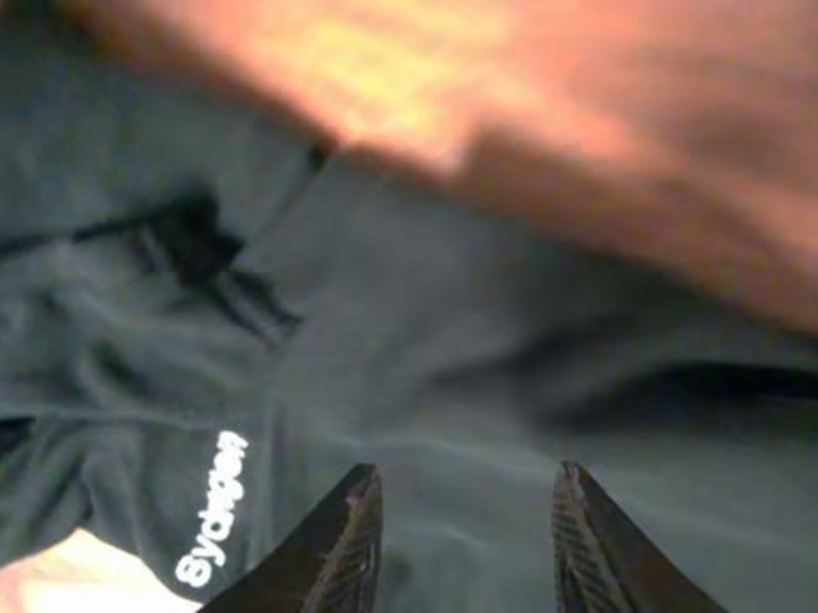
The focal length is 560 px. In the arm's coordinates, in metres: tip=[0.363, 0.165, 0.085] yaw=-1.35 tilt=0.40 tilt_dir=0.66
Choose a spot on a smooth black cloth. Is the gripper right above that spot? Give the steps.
Smooth black cloth: at (609, 375)
Where the gripper would land: (513, 400)
Offset right in the picture ~ 0.028 m
Offset up in the picture ~ 0.008 m
Picture right, in the arm's axes = (cos(yaw), sin(yaw)) = (cos(-1.35), sin(-1.35)) = (0.219, -0.976)
Picture up, in the arm's axes = (-sin(yaw), cos(yaw)) = (0.976, 0.219)
Move = offset right * picture right + offset up * picture up = 0.028 * (0.219, -0.976) + 0.008 * (0.976, 0.219) = (0.014, -0.026) m
Goal = tip + move = (0.363, 0.165) + (0.014, -0.026) = (0.377, 0.139) m
Distance to move = sqrt(0.014**2 + (-0.026)**2) = 0.030 m
Lined up (within 0.02 m)? 0.030 >= 0.02, so no
